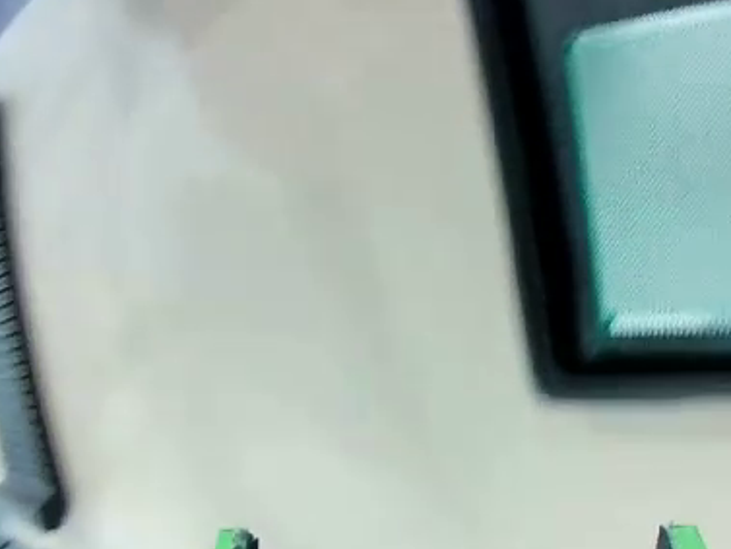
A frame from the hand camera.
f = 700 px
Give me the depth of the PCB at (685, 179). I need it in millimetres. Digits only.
236

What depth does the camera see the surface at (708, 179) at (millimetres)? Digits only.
231

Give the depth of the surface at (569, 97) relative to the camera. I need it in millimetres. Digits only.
265

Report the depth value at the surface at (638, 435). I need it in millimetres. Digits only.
272

